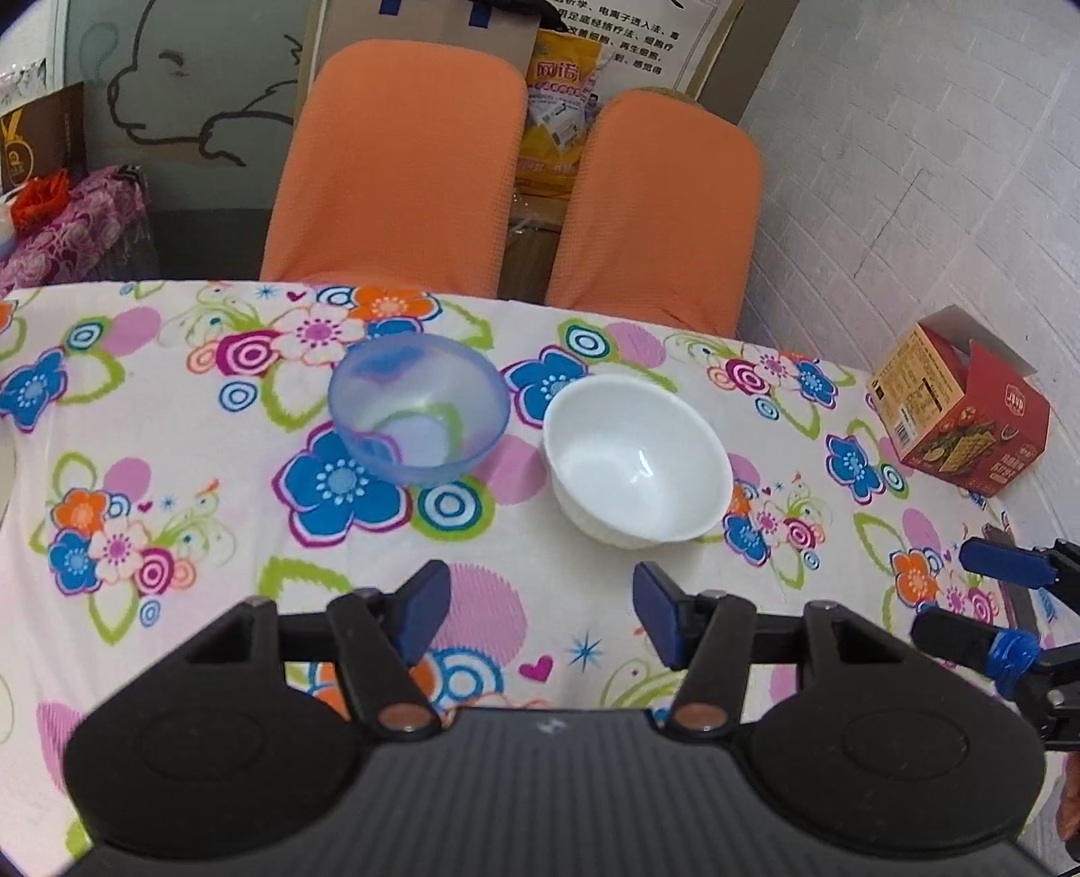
In this picture, how far from the camera is the white bowl at 639,467?
Options: 66.7 centimeters | 34.3 centimeters | 129.7 centimeters | 252.4 centimeters
=> 34.3 centimeters
the translucent blue bowl at 418,406 how wide
Options: 2.6 centimeters | 10.0 centimeters | 5.1 centimeters
=> 10.0 centimeters
Taking depth into account, what's the distance between the white bowl at 639,467 and the translucent blue bowl at 418,406?
Options: 15.4 centimeters | 32.1 centimeters | 7.4 centimeters
=> 15.4 centimeters
What's the camera's distance to the translucent blue bowl at 418,406?
Options: 15.2 centimeters | 31.9 centimeters | 10.4 centimeters | 22.0 centimeters
=> 31.9 centimeters
Estimate how far from the lens the red cracker box is.
Options: 39.8 centimeters | 21.5 centimeters
=> 39.8 centimeters
